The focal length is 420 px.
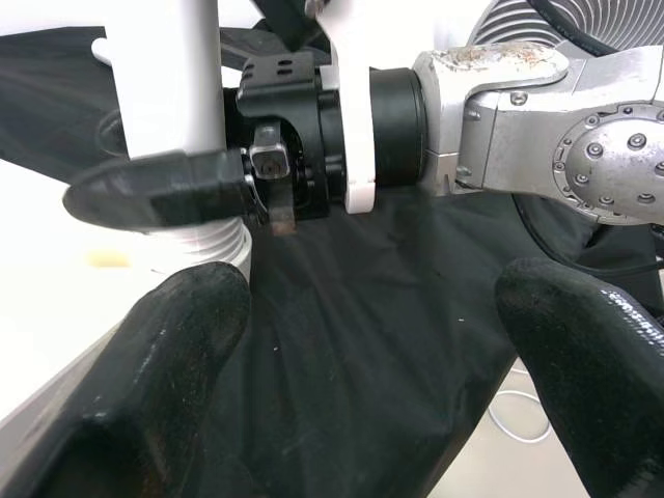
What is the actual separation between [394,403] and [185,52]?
0.144 m

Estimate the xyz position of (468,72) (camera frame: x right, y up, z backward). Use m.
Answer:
(0.043, 0.057, -0.133)

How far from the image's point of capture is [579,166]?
0.139m

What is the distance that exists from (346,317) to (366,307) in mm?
13

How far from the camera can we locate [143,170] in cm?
12.9

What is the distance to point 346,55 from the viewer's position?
0.385 ft

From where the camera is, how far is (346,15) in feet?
0.369

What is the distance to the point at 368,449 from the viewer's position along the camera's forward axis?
0.153 metres

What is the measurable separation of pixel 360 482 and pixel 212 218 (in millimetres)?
104

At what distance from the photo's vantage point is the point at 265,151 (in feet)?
0.408

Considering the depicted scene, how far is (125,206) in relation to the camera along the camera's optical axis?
5.18 inches

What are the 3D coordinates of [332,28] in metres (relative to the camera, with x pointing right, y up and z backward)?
(-0.001, 0.060, -0.113)

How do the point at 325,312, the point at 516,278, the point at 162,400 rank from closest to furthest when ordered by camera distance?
1. the point at 162,400
2. the point at 516,278
3. the point at 325,312

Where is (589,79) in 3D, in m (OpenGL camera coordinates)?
(0.082, 0.055, -0.135)

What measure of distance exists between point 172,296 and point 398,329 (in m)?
0.140

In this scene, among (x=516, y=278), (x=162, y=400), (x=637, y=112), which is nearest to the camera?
(x=162, y=400)

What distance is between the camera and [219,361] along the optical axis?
8.3 cm

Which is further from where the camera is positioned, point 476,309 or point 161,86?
point 476,309

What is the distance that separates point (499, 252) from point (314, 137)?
16.2 cm

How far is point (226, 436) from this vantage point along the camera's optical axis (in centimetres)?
14.9

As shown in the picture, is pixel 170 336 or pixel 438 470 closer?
pixel 170 336

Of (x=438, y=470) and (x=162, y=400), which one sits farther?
(x=438, y=470)

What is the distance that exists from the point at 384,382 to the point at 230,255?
0.082 meters
